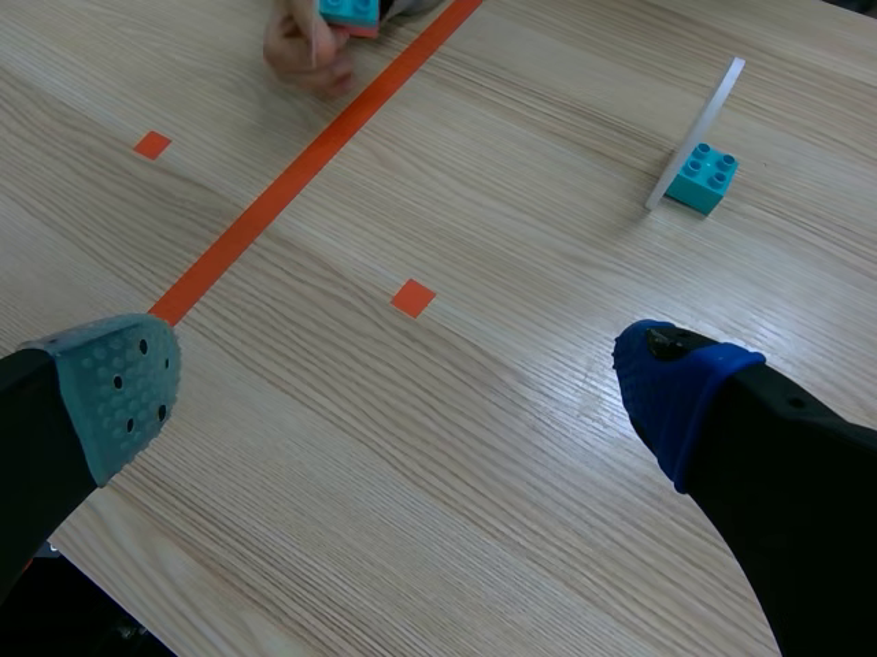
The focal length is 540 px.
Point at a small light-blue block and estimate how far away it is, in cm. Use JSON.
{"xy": [702, 184], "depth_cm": 32.4}
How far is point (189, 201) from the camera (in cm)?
34.9
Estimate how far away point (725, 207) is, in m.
0.347
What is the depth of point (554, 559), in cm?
25.9
